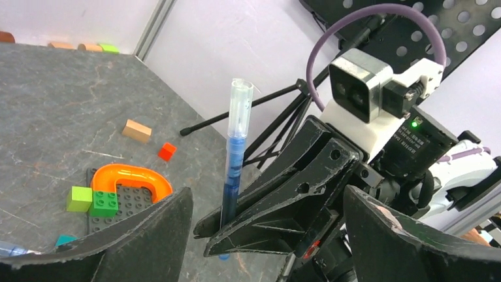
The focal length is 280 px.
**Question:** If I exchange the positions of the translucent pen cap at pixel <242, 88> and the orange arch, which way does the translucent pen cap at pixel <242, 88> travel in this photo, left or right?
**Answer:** Left.

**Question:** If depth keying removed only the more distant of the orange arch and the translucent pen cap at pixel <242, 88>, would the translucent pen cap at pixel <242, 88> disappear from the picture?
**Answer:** No.

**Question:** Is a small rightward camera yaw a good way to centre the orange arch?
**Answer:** No.

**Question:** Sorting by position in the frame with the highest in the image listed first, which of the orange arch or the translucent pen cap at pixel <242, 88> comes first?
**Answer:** The translucent pen cap.

